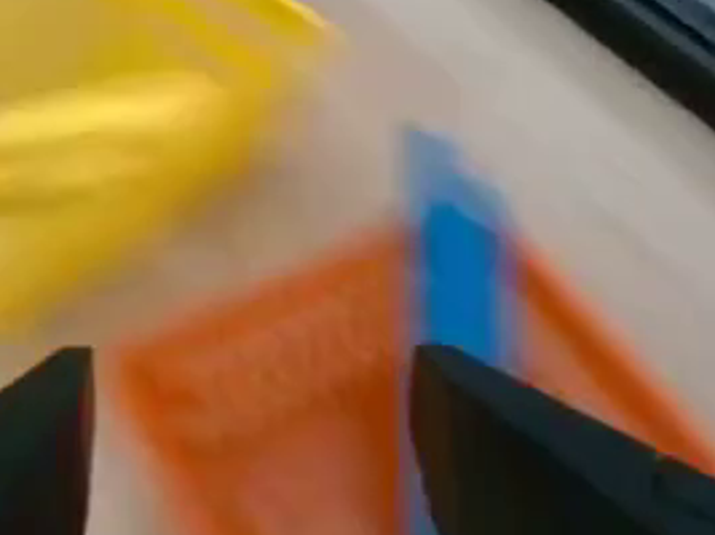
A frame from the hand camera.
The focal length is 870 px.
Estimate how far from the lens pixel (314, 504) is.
Looks like 24.5 centimeters.
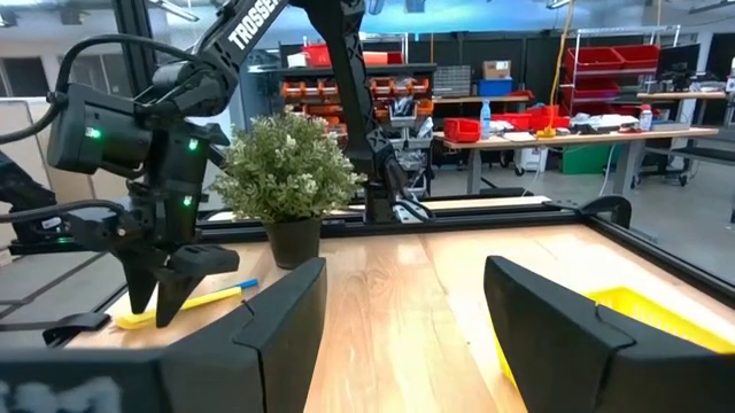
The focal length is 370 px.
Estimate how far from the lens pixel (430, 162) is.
Looks like 249.9 centimeters.
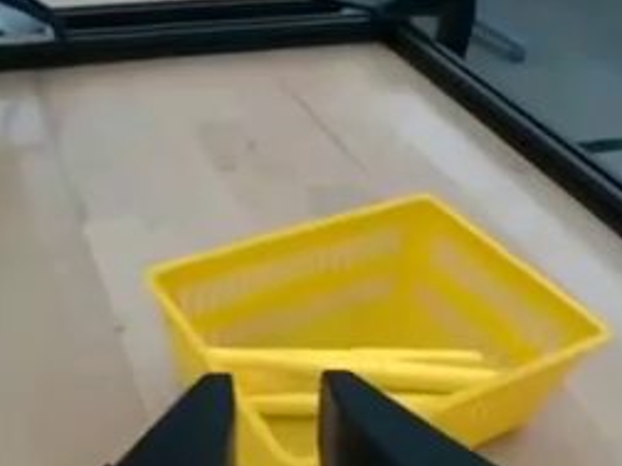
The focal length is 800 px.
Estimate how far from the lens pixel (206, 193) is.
Looks like 47.4 centimeters.
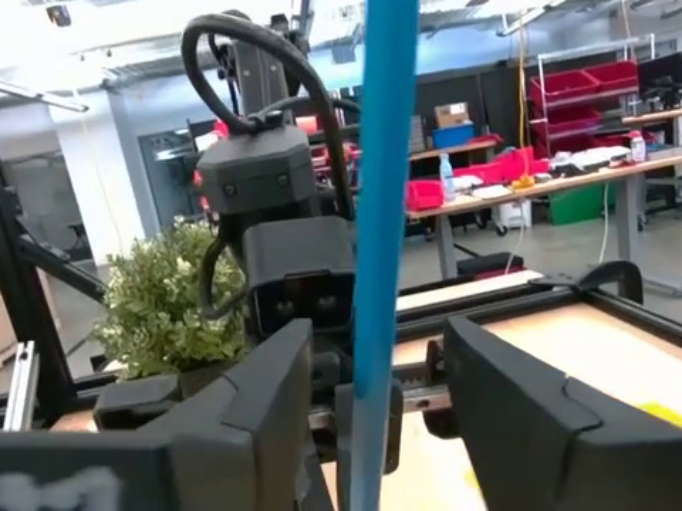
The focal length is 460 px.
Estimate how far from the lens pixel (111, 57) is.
Looks like 456.3 centimeters.
